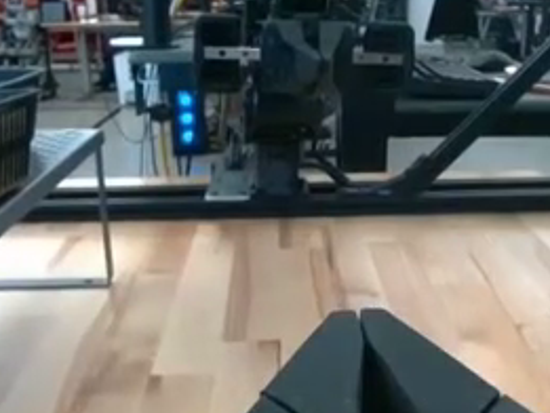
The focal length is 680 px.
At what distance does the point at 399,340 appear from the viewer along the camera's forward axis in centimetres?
9.2

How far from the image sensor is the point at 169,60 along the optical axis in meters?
1.140

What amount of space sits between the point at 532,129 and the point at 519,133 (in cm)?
2.5

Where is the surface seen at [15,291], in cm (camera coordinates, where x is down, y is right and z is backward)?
(7.3, -22.1, -59.0)

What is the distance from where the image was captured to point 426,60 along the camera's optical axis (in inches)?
50.43

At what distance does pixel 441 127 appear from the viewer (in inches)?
43.77

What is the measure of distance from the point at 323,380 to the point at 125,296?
521 millimetres

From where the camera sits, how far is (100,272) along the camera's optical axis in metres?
0.623

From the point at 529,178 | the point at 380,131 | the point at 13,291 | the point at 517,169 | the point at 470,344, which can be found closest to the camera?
the point at 470,344

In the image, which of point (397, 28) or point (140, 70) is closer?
point (397, 28)

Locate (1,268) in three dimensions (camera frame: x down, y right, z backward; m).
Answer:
(0.058, -0.253, -0.640)

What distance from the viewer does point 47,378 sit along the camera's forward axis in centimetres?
45.7

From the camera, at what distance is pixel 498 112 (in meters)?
0.727

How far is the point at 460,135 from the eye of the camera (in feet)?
2.427

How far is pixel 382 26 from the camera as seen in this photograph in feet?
1.955

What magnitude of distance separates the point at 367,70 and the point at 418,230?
195mm

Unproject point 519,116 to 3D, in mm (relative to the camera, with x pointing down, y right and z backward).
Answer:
(-138, 379, -1043)

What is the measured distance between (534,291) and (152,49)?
0.794 m

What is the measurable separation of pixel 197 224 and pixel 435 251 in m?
0.258

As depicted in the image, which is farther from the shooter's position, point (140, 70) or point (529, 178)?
point (140, 70)

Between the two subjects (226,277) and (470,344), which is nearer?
(470,344)

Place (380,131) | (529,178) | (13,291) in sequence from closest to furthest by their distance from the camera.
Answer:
(13,291), (529,178), (380,131)

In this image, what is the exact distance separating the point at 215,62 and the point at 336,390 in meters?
0.521
